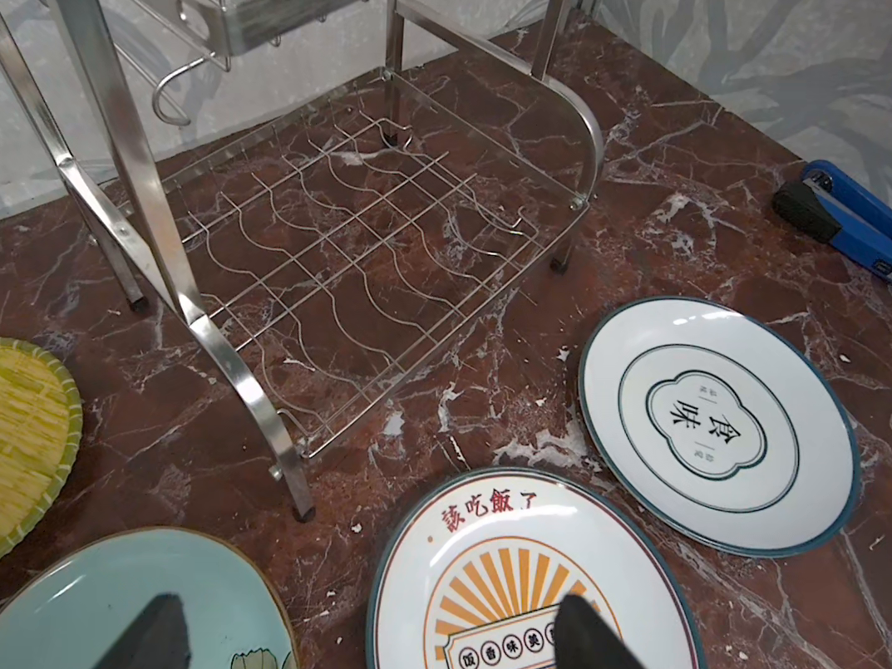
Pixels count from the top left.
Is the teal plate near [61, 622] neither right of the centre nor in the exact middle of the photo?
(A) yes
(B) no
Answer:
A
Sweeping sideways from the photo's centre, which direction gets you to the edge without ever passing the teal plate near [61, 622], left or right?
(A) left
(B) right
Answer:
B
